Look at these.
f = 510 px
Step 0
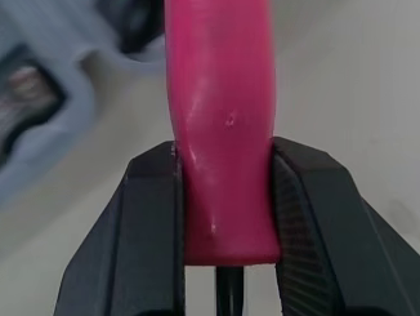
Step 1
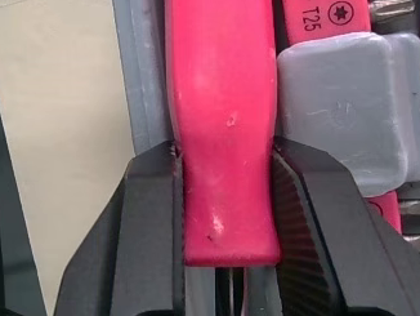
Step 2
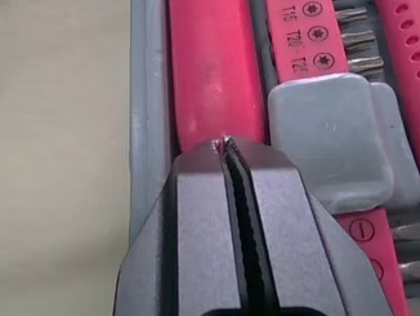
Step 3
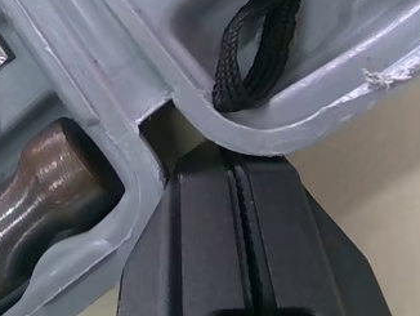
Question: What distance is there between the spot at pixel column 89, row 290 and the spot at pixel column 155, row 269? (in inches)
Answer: 1.0

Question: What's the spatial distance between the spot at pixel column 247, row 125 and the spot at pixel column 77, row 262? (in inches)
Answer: 1.4

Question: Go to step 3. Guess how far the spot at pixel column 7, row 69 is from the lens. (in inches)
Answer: 3.8

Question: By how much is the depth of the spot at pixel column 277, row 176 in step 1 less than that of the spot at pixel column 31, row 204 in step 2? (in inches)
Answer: 1.4

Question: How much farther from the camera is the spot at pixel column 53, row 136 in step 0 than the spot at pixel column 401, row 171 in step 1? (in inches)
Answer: 2.1

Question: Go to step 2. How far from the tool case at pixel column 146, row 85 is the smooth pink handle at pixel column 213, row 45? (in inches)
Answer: 0.7

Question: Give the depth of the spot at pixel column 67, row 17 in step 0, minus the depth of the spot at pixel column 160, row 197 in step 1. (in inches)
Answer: 2.8

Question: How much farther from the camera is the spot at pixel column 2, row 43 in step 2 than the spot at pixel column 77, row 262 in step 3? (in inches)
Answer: 2.4

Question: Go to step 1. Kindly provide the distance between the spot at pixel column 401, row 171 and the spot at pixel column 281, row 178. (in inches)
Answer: 0.9

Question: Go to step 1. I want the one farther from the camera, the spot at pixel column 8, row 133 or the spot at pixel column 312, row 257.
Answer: spot at pixel column 8, row 133

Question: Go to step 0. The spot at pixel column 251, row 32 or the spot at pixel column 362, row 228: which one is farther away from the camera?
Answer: spot at pixel column 251, row 32

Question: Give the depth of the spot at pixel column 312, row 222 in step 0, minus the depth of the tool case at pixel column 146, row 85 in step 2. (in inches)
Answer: -1.8

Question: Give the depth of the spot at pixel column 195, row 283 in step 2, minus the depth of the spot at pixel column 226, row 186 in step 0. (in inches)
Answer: -1.0

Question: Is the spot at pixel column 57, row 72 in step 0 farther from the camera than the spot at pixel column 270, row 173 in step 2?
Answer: Yes.

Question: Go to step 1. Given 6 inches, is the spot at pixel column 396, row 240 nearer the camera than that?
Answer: Yes.

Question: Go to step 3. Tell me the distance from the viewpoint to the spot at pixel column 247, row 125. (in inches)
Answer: 3.2

